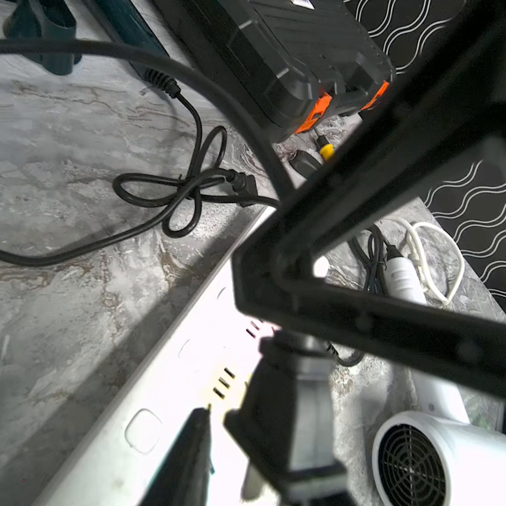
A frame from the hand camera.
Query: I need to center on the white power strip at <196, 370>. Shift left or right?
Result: Left.
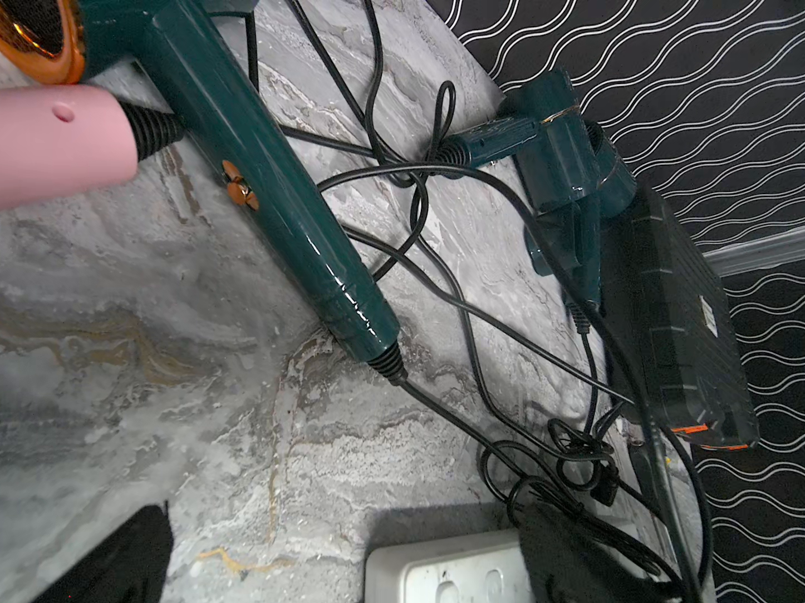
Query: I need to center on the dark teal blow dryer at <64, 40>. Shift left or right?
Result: Left.
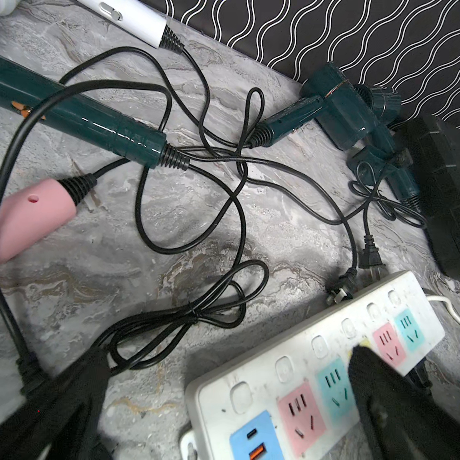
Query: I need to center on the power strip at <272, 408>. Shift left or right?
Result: Right.
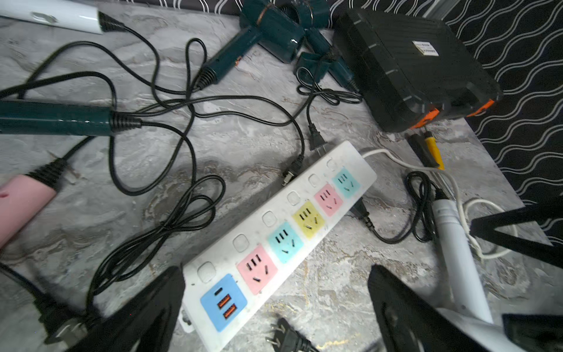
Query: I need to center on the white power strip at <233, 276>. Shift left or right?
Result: Left.
